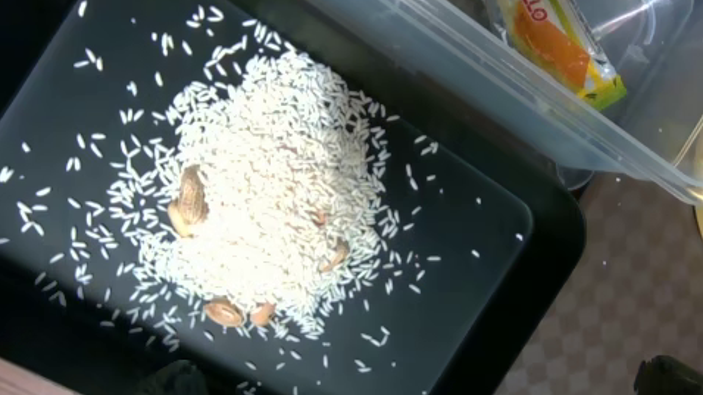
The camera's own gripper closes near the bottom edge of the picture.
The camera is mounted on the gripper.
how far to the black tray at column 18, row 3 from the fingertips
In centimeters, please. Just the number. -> 23.2
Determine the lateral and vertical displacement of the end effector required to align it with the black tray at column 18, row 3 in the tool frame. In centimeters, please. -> 16.7 left, 6.5 up
